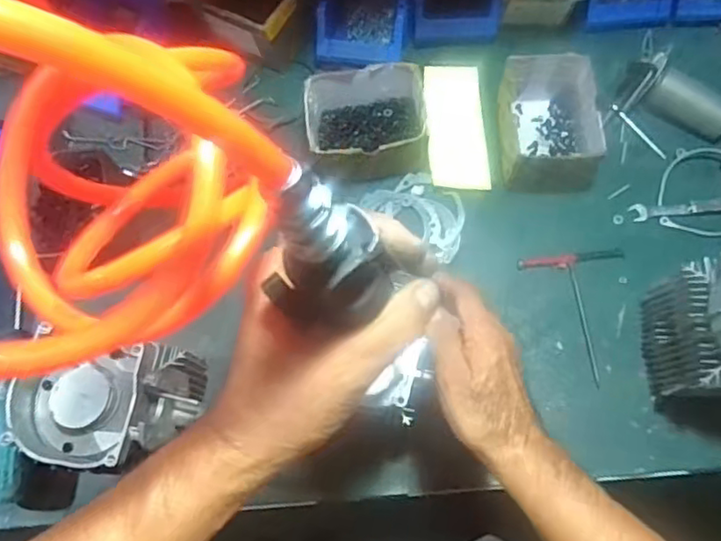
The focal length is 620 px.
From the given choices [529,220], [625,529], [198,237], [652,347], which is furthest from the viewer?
[529,220]

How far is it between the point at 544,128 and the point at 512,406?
471 mm

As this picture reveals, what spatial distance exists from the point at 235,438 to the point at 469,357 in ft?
0.739

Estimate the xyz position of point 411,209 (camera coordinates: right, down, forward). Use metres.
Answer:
(0.066, -0.079, 0.786)

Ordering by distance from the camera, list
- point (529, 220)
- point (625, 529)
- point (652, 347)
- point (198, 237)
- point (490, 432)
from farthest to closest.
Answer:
1. point (529, 220)
2. point (652, 347)
3. point (490, 432)
4. point (625, 529)
5. point (198, 237)

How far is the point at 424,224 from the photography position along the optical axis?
77.9 centimetres

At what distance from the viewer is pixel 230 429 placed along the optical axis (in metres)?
0.301

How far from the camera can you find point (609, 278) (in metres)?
0.753

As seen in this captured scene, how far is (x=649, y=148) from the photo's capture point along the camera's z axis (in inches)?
30.56

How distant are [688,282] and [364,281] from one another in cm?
46.0

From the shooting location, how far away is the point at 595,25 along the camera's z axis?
814mm

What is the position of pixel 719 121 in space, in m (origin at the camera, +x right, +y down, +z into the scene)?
(0.462, -0.192, 0.767)

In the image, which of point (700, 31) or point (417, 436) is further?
point (700, 31)

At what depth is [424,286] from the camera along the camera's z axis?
0.311 m

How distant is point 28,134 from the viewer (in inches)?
10.30

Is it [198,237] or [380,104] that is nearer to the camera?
[198,237]

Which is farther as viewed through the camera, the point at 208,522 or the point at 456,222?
the point at 456,222

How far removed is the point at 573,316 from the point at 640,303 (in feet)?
0.270

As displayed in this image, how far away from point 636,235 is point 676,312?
16.3 cm

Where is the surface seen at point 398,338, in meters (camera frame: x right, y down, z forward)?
(0.018, 0.032, 0.299)

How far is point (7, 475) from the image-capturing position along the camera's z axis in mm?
697

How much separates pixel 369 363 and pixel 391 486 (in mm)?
462

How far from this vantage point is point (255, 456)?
30.4cm
